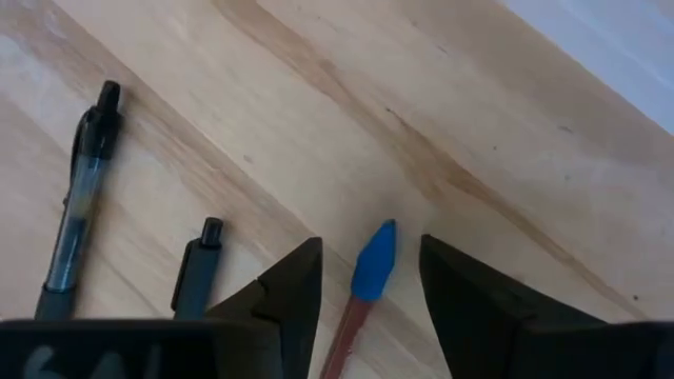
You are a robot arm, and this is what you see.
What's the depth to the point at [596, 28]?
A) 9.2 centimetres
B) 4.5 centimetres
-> A) 9.2 centimetres
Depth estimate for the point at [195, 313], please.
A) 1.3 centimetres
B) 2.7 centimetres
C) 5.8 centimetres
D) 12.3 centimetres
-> D) 12.3 centimetres
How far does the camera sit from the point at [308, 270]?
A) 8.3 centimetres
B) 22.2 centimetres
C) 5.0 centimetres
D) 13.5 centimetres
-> A) 8.3 centimetres
